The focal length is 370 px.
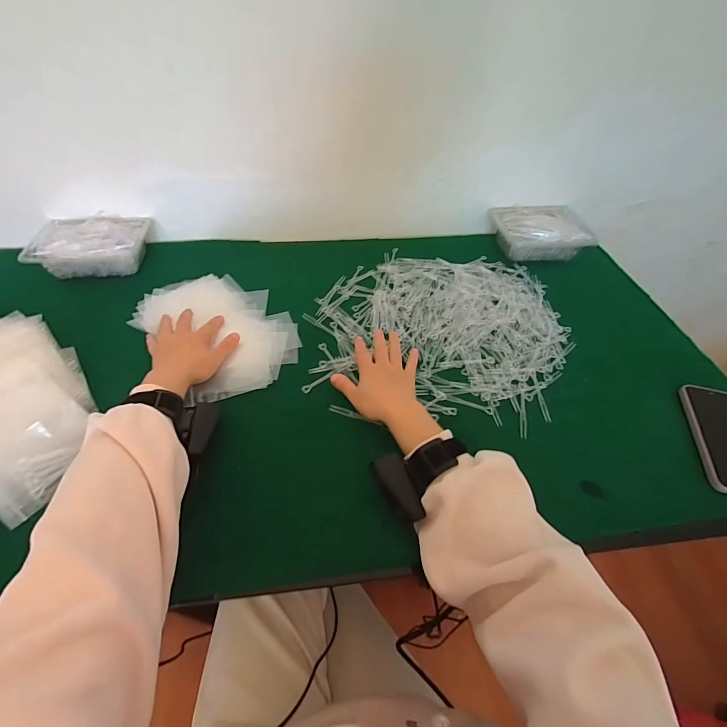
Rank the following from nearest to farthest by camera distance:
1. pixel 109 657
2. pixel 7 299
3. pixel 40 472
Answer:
pixel 109 657, pixel 40 472, pixel 7 299

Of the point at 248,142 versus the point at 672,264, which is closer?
the point at 248,142

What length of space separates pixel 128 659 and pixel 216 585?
22.4 cm

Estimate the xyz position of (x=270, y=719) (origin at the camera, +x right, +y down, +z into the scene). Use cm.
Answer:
(-10.7, 40.8, 42.2)

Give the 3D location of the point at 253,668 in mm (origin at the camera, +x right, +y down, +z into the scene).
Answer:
(-133, 369, 445)

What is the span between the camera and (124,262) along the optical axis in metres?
0.627

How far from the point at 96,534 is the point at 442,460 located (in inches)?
11.86

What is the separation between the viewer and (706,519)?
19.02 inches

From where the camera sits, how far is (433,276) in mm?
670

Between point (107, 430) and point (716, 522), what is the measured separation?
0.725 metres

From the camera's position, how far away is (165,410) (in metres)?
0.399

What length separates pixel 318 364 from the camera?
1.766 feet

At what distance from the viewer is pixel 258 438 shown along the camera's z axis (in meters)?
0.505

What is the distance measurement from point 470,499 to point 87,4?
37.57 inches

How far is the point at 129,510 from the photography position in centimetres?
30.1

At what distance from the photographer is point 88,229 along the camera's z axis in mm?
631

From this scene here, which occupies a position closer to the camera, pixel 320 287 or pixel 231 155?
pixel 320 287

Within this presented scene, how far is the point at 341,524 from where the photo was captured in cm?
49.3

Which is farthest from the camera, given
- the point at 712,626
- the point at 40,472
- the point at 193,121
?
the point at 712,626

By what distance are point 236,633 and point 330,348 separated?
0.390m

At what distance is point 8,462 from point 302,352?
13.81 inches

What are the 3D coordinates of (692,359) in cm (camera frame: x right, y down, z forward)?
(50.8, -0.6, 56.7)

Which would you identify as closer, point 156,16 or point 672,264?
point 156,16
